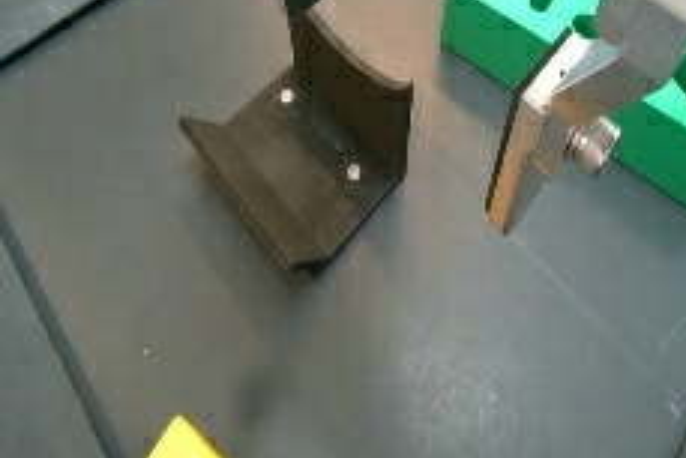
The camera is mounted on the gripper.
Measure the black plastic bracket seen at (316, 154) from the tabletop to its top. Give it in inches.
2.4
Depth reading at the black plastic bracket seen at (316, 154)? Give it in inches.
13.5
